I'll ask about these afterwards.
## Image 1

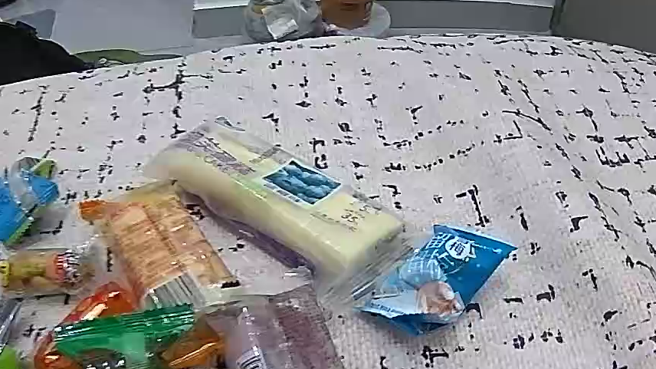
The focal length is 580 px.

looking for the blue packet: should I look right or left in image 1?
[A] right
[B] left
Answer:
[A] right
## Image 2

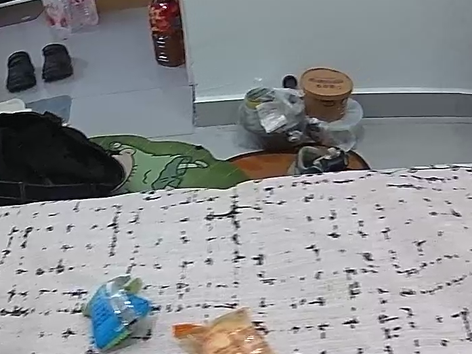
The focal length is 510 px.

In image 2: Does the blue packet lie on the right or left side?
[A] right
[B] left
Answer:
[B] left
